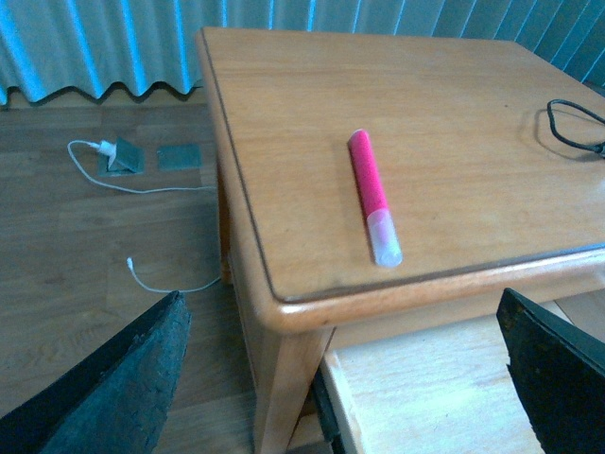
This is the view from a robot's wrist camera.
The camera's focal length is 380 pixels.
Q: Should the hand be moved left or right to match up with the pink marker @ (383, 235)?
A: right
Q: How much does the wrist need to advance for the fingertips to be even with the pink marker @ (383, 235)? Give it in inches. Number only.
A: 5.0
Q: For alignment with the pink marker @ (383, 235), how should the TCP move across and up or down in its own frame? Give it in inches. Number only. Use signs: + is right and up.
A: 1.7, -2.0
